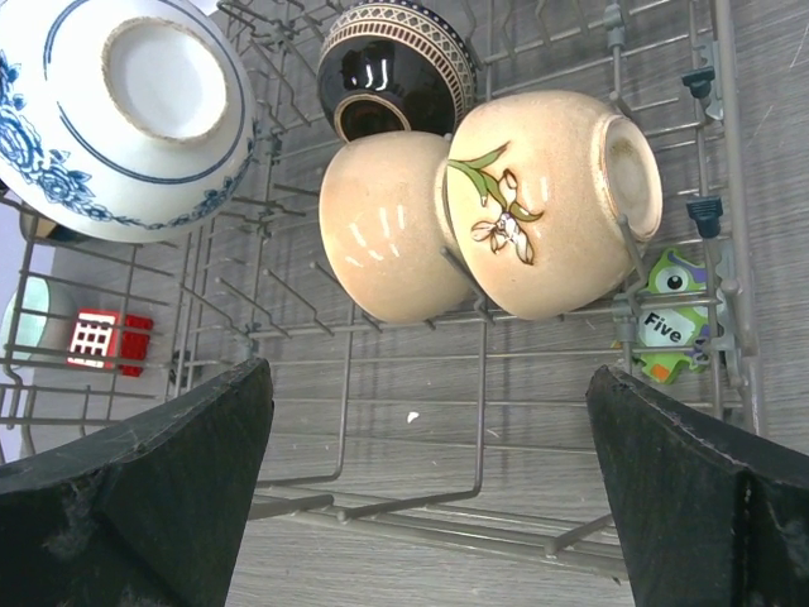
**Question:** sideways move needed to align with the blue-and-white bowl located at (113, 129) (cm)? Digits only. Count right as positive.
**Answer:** -11.9

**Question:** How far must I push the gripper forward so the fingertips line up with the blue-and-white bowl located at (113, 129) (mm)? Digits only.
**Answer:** 100

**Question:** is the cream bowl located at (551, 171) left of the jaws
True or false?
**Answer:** False.

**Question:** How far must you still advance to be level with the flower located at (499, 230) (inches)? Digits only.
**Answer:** 3.8

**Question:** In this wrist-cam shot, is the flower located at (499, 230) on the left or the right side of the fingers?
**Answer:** right

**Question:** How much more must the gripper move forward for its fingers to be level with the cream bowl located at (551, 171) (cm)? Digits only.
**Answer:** 10.9

